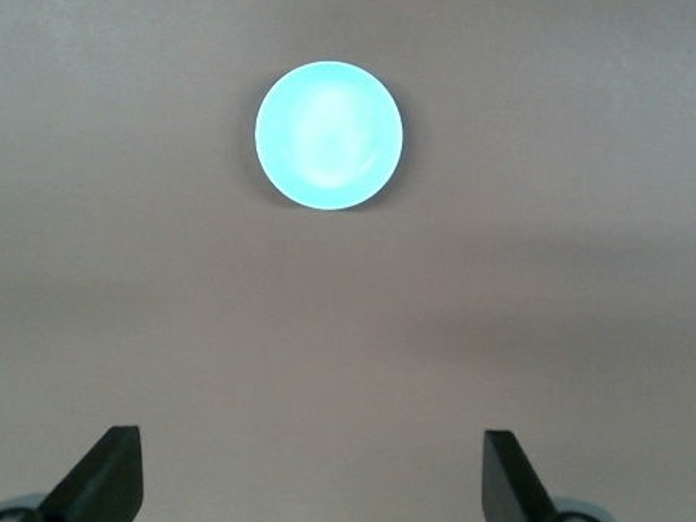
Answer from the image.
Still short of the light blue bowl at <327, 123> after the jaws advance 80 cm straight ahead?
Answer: no
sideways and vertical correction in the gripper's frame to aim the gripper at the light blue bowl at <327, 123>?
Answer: left: 1.1 cm; up: 11.3 cm
